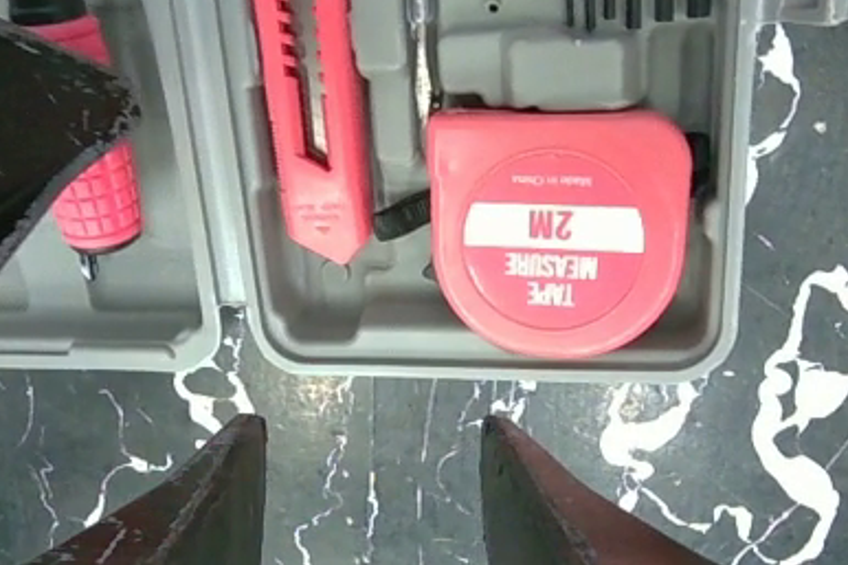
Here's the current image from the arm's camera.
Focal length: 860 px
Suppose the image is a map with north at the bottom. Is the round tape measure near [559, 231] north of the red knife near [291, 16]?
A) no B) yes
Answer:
B
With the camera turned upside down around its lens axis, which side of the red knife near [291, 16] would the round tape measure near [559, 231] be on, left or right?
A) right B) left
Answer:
B
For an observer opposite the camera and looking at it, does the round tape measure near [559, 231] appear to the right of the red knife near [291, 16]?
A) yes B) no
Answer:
B
